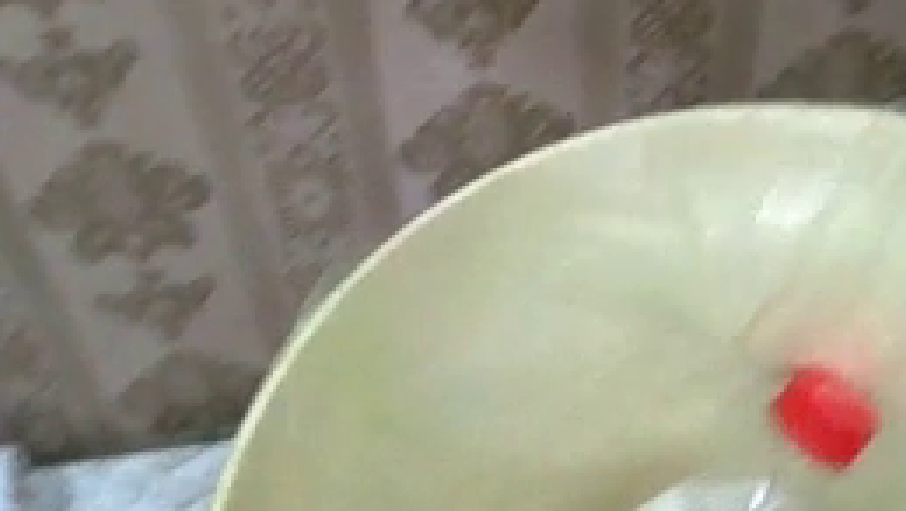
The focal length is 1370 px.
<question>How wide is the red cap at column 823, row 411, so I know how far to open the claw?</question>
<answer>1.3 inches</answer>
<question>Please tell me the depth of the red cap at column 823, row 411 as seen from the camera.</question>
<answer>Its depth is about 16.6 inches.</answer>
